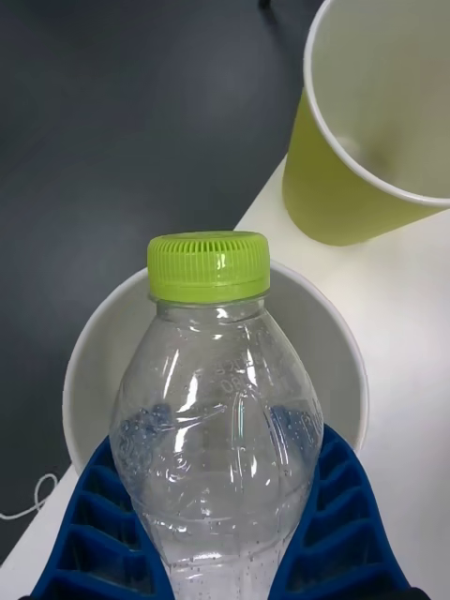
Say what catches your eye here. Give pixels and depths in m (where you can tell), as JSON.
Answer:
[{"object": "green bin", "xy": [366, 178], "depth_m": 0.268}, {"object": "bottle", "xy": [221, 413]}]

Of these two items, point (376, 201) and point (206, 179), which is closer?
point (376, 201)

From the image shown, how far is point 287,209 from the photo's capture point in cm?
49.6

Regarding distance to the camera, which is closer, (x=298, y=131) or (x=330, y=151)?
(x=330, y=151)

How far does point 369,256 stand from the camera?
0.498 m

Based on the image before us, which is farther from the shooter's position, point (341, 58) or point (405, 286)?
point (405, 286)

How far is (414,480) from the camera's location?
0.470 metres

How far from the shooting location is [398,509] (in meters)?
0.465

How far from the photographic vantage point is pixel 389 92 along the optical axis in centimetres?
40.8

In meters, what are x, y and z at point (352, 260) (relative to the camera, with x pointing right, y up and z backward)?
(0.175, 0.057, -0.497)

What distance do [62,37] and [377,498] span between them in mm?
1400

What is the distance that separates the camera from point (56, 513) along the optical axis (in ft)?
1.481

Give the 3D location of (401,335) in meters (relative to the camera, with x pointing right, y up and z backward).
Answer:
(0.237, -0.044, -0.488)

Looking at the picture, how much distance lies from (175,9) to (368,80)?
3.000ft

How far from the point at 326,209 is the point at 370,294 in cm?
16.9

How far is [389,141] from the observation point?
1.545ft

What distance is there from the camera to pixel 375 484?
1.536 feet

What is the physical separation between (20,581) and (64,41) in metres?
1.313
